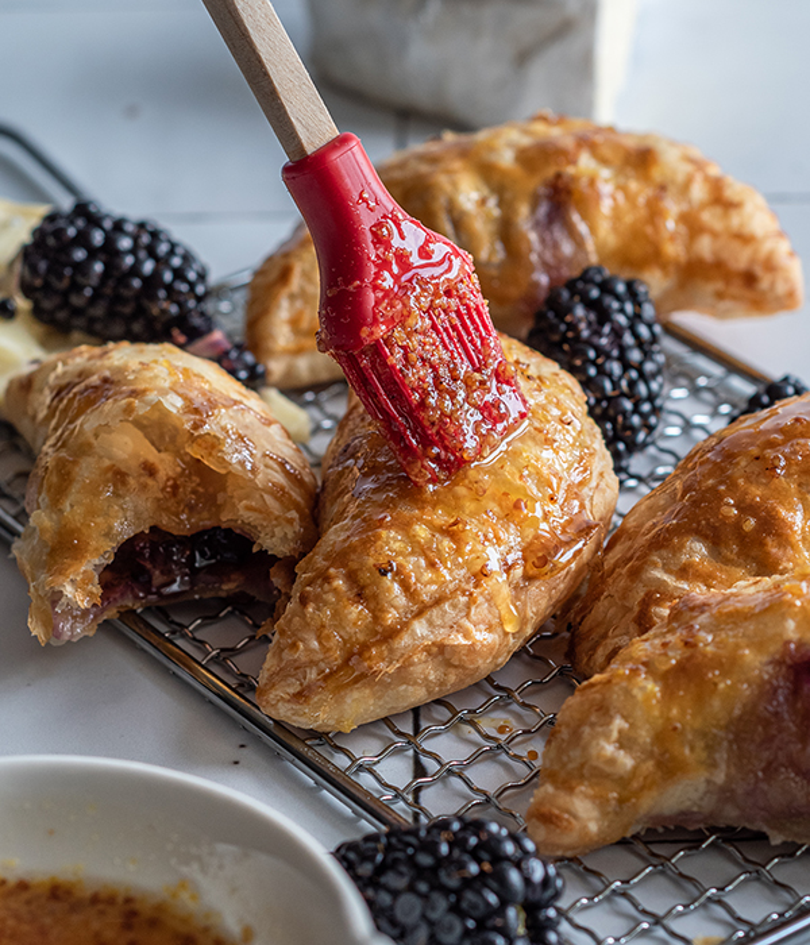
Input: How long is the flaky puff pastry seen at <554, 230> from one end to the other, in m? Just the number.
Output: 0.115
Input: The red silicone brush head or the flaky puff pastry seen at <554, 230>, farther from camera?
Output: flaky puff pastry
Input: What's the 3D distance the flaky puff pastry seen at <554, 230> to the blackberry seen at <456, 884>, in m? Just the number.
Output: 0.182
